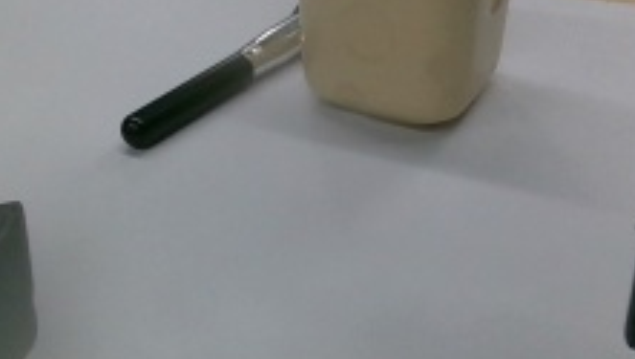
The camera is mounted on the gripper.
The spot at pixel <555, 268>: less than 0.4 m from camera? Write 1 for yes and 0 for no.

1

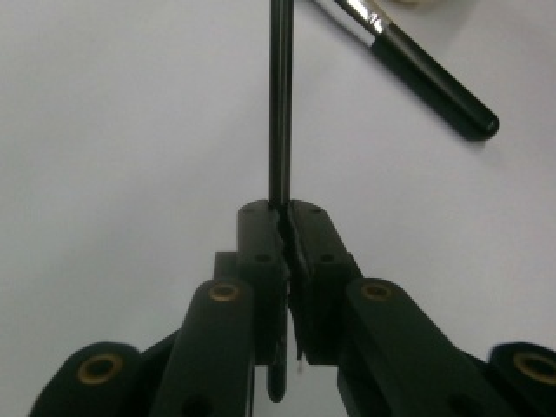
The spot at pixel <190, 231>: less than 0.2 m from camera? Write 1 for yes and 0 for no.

1

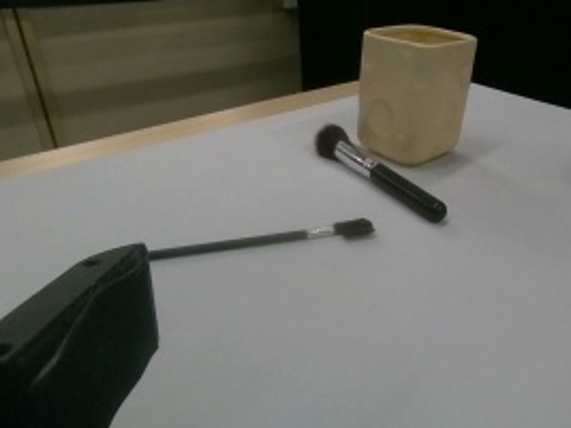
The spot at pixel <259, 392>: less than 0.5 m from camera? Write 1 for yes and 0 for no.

1

